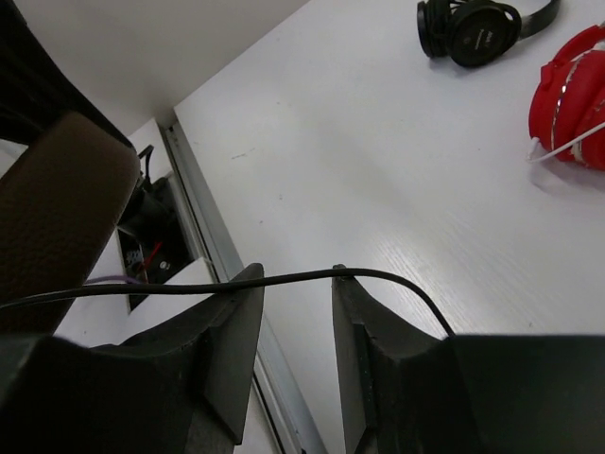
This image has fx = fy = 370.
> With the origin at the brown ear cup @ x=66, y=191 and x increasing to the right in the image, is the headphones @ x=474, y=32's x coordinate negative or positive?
positive
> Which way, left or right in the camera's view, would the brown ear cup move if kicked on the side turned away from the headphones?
right
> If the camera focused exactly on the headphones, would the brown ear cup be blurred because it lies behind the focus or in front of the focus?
in front of the focus
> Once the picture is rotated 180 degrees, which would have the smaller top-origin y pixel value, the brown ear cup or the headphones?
the brown ear cup
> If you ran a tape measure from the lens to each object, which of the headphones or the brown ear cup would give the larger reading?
the headphones
